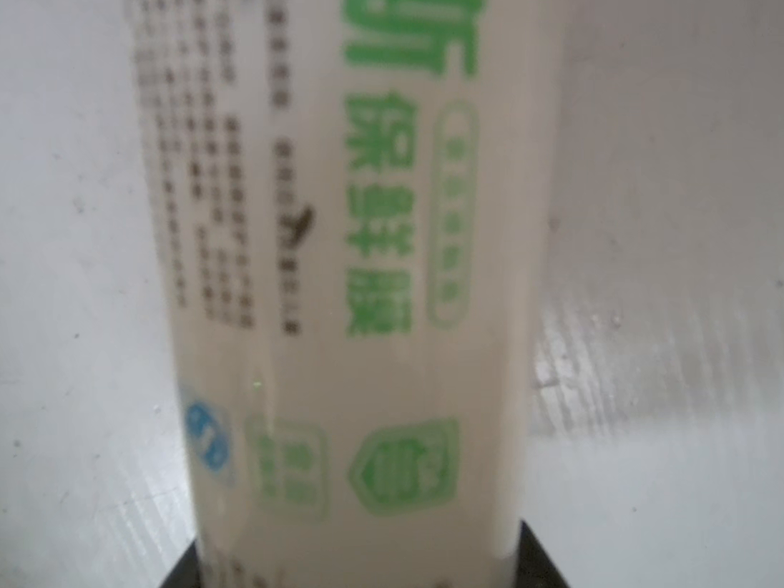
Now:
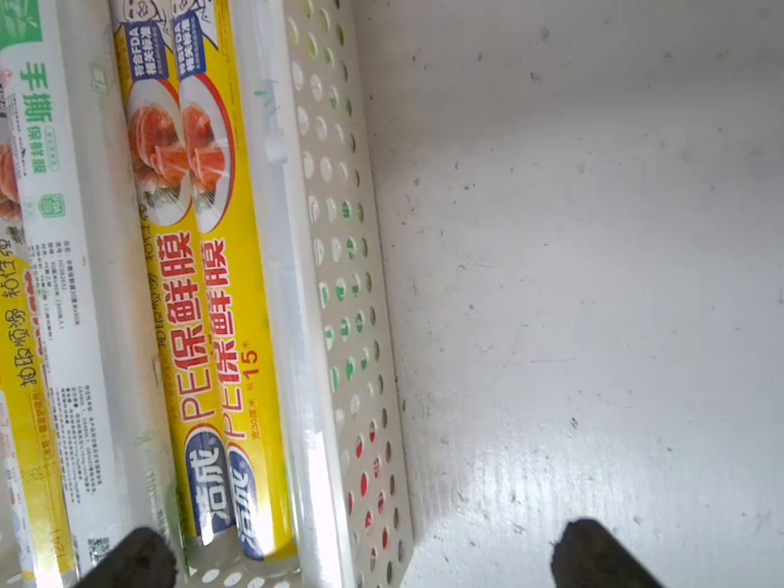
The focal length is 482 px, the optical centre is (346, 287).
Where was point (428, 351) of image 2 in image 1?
out of view
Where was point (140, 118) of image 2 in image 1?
out of view
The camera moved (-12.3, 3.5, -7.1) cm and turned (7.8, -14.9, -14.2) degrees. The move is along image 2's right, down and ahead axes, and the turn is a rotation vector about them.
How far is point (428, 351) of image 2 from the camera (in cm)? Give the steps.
Same point in image 1: out of view, so can't triangulate
Depth ≈ 23.1 cm
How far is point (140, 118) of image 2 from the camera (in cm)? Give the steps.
Same point in image 1: out of view, so can't triangulate
Depth ≈ 24.0 cm
